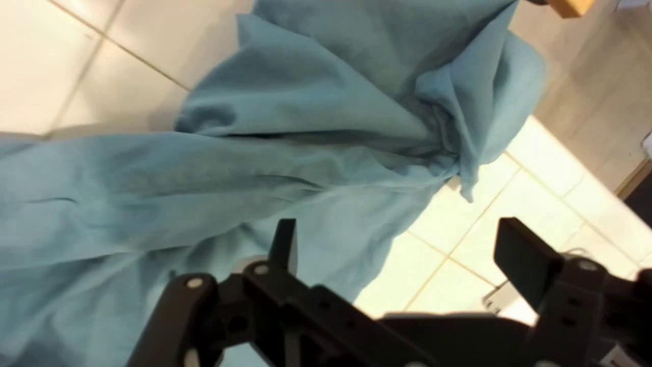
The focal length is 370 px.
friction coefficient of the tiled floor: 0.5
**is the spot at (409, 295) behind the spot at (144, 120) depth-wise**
Yes.

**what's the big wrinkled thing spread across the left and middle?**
it's a piece of blue fabric, bunched up and full of folds.

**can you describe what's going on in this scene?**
a crumpled blue cloth is lying over a pale tiled floor, seen from above. black gripper parts show along the bottom edge, and bright light falls on some of the tiles.

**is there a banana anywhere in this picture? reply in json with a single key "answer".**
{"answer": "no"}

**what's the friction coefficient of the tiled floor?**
the tiled floor's friction coefficient is 0.5.

